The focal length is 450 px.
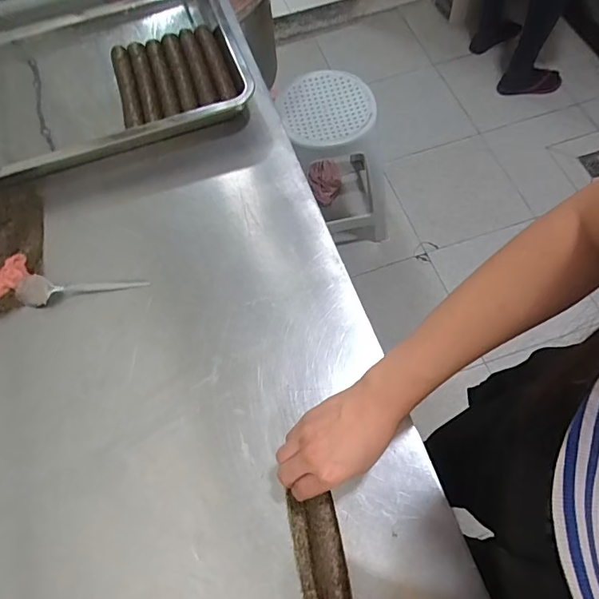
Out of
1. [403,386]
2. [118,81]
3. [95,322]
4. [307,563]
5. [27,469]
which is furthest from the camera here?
[118,81]

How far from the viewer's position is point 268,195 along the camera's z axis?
0.609 metres

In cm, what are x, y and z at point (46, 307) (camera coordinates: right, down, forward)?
(-31.2, 1.0, 55.2)

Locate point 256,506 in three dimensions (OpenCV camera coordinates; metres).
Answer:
(-0.043, 0.207, 0.447)

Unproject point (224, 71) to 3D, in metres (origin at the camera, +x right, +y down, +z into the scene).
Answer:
(-0.115, -0.351, 0.689)

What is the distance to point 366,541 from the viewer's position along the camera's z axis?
424 millimetres

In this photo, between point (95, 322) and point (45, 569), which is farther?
point (95, 322)

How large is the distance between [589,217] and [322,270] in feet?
1.007

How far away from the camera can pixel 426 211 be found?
1.557m

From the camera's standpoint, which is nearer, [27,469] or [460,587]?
[460,587]

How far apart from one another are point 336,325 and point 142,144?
0.400 m

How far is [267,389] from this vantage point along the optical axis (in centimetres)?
49.8

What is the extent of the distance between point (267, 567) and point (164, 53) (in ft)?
2.453

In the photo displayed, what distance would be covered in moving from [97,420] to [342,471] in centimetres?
28.1

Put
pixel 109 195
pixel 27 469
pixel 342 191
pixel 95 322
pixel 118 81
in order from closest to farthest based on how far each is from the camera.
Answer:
pixel 27 469, pixel 95 322, pixel 109 195, pixel 118 81, pixel 342 191

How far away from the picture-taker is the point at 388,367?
38.5cm

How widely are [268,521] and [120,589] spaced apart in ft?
0.495

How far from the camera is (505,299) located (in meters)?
0.345

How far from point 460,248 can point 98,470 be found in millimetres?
1303

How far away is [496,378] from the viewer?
509 millimetres

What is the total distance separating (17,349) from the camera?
1.721 feet

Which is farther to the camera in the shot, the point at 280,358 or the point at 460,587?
the point at 280,358

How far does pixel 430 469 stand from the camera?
1.473 feet
